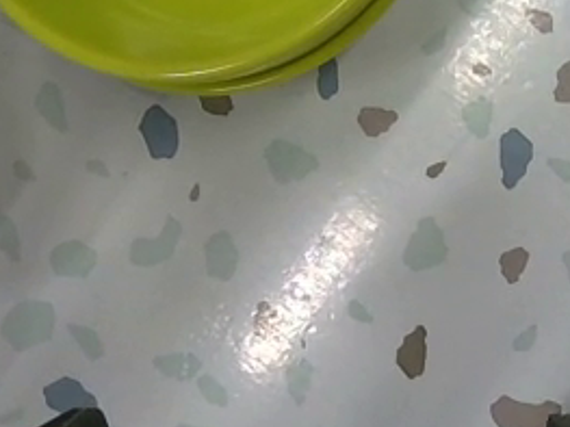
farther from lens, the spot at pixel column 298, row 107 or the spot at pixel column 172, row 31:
the spot at pixel column 298, row 107
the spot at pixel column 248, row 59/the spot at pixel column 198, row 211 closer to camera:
the spot at pixel column 248, row 59
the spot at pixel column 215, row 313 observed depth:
256 mm
